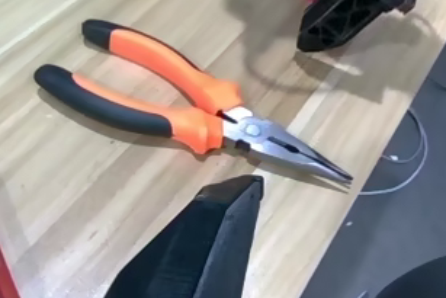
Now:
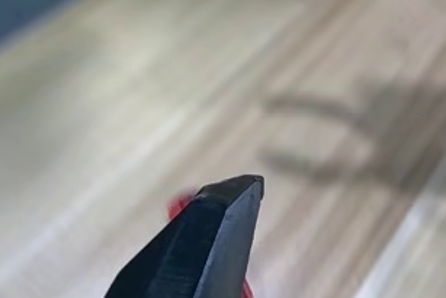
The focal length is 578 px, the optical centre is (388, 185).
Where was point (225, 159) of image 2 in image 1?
[10, 136]
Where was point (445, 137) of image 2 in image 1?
[291, 106]
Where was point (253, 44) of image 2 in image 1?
[60, 4]
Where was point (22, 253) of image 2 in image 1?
out of view
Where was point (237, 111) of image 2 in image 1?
[32, 80]
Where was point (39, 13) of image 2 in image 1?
out of view
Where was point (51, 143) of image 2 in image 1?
out of view
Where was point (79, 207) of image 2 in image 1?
out of view
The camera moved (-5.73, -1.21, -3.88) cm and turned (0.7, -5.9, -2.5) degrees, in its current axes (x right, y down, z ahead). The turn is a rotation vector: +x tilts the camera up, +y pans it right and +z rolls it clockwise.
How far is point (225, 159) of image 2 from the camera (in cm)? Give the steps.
Match in image 1: (10, 136)
Lens distortion: small
With the camera's turn undone = (10, 136) rotated by (-0.7, 5.9, 2.5) degrees = (92, 132)
Shift in x = 92 - 225 = -133 px
Pixels from centre = 92 - 388 = -296 px
Depth = (focal length * move right - pixels from centre * move ahead) / shift = (578 * (-5.73) - (-296) * (-3.88)) / (-133) = (-3311.94 - 1148.48) / (-133) = -4460.42 / (-133) = 33.5 cm
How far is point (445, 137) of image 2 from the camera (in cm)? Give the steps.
Match in image 1: (291, 106)
Lens distortion: small
With the camera's turn undone = (291, 106) rotated by (-0.7, 5.9, 2.5) degrees = (355, 111)
Shift in x = 355 - 445 = -90 px
Pixels from centre = 355 - 388 = -33 px
Depth = (focal length * move right - pixels from centre * move ahead) / shift = (578 * (-5.73) - (-33) * (-3.88)) / (-90) = (-3311.94 - 128.04) / (-90) = -3439.98 / (-90) = 38.2 cm
